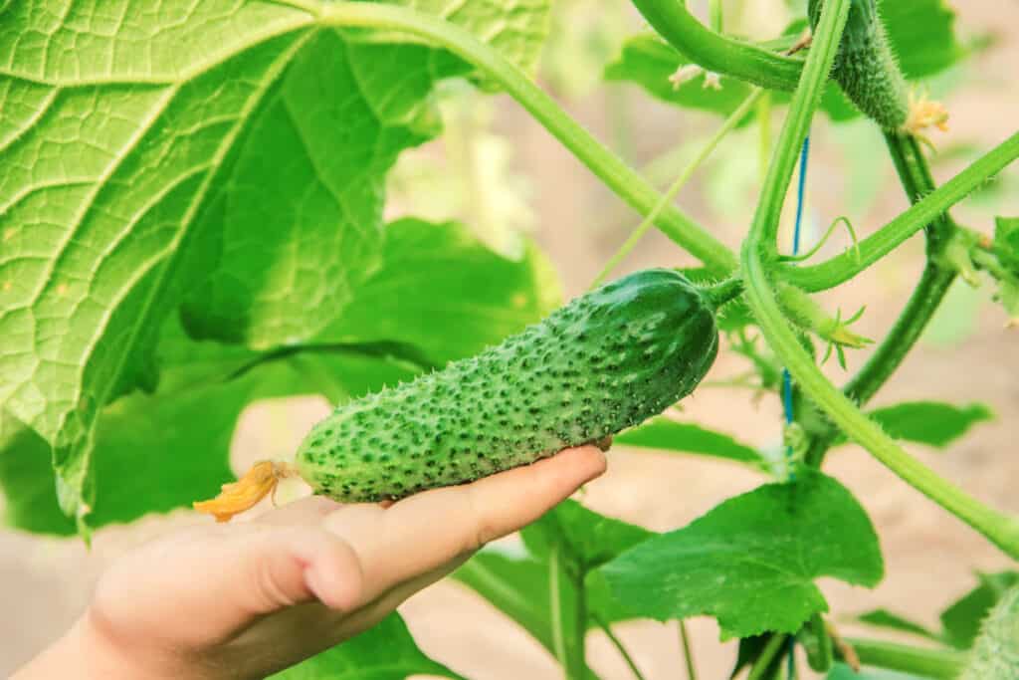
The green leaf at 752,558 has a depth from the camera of 0.503m.
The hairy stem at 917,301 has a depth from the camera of 0.490m.
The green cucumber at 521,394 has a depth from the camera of 0.450m.
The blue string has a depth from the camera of 0.525m.
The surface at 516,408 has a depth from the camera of 0.450m.
